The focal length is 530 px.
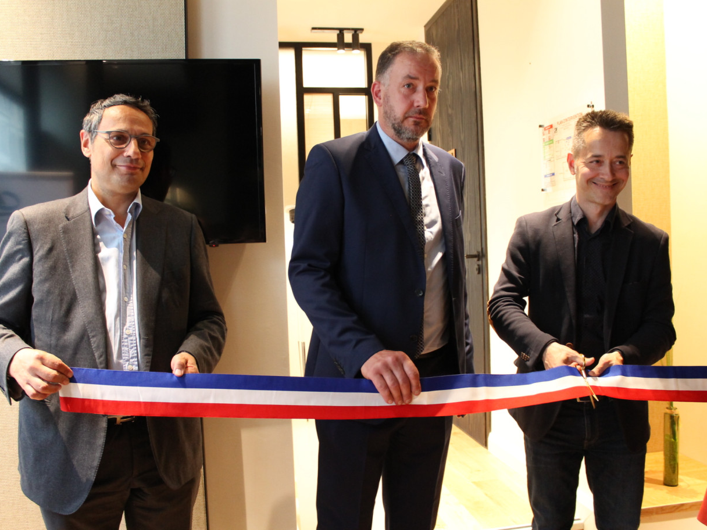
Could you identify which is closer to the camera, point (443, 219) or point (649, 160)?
point (443, 219)

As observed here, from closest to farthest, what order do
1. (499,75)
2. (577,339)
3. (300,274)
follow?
1. (300,274)
2. (577,339)
3. (499,75)

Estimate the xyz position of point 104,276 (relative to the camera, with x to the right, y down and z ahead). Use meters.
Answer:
(-0.73, 0.04, 1.53)

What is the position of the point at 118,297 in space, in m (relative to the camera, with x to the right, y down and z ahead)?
(-0.68, 0.10, 1.51)

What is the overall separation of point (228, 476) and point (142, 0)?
6.48 feet

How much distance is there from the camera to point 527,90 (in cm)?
346

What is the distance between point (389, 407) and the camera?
1.44 meters

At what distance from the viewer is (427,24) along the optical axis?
5224 mm

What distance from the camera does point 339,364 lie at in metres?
1.50

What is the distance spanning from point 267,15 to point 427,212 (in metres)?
1.25

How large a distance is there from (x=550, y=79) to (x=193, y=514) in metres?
3.00

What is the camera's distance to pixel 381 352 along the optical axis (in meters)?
1.29

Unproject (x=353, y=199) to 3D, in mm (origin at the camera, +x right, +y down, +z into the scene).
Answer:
(0, -183, 1485)

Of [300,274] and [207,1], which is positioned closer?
[300,274]

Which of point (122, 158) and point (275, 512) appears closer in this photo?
point (122, 158)

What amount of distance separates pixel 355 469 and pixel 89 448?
73 centimetres

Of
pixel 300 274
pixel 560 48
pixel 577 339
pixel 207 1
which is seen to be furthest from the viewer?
pixel 560 48

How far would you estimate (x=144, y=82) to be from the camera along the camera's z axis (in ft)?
6.50

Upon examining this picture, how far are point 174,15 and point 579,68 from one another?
6.89 ft

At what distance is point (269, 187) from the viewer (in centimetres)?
224

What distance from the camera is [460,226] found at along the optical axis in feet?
5.44

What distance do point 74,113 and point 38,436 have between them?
1166 millimetres

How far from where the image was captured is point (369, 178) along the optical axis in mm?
1526
